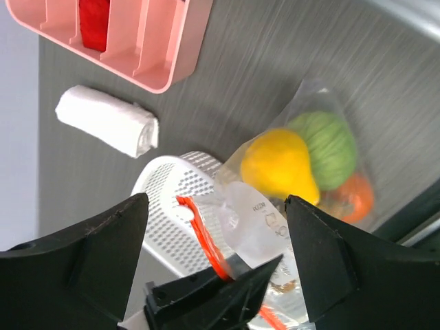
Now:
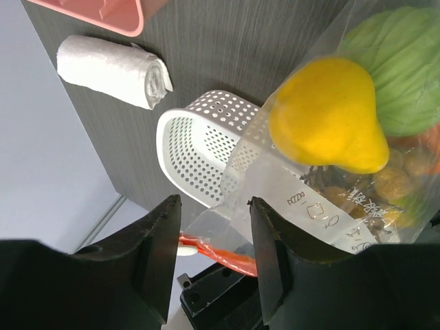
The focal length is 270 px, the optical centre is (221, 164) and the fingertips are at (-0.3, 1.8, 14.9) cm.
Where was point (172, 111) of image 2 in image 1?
[166, 156]
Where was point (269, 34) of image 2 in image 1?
[250, 117]
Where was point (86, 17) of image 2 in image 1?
[119, 72]
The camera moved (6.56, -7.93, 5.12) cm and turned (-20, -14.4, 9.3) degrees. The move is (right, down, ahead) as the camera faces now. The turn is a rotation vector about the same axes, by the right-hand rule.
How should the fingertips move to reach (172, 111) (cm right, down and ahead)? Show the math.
Match in image 1: (166, 156)
Lens distortion: small
Without the rotation = (166, 156) rotated by (20, 14.4, -9.3) degrees = (225, 62)
Parallax in x = 225 − 172 = 53 px
Pixels from centre = 225 − 221 = 4 px
Depth = (focal length × move right − pixels from centre × move ahead) / parallax = (270 × 6.56 − 4 × 5.12) / 53 = (1771.2 − 20.48) / 53 = 1750.72 / 53 = 33.0 cm
Right of the camera ≈ -5.9 cm
Down from the camera ≈ -6.6 cm
From the fingertips = (right, down, depth) − fingertips = (-5.9, -6.6, 33.0) − (-0.3, 1.8, 14.9) = (-5.6, -8.4, 18.1) cm
Between the fingers? no
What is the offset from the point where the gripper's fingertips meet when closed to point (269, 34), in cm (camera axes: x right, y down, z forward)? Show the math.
Match in image 1: (250, 117)
Lens distortion: small
Without the rotation = (250, 117) rotated by (20, 14.4, -9.3) degrees = (314, -10)
Parallax in x = 314 − 269 = 45 px
Pixels from centre = 314 − 221 = 93 px
Depth = (focal length × move right − pixels from centre × move ahead) / parallax = (270 × 6.56 − 93 × 5.12) / 45 = (1771.2 − 476.16) / 45 = 1295.04 / 45 = 28.8 cm
Right of the camera = (x − centre x) × depth / focal length = (269 − 221) × 28.8 / 270 = 5.1 cm
Down from the camera = (y − centre y) × depth / focal length = (34 − 164) × 28.8 / 270 = -13.9 cm
From the fingertips = (right, down, depth) − fingertips = (5.1, -13.9, 28.8) − (-0.3, 1.8, 14.9) = (5.4, -15.7, 13.9) cm
Between the fingers? no
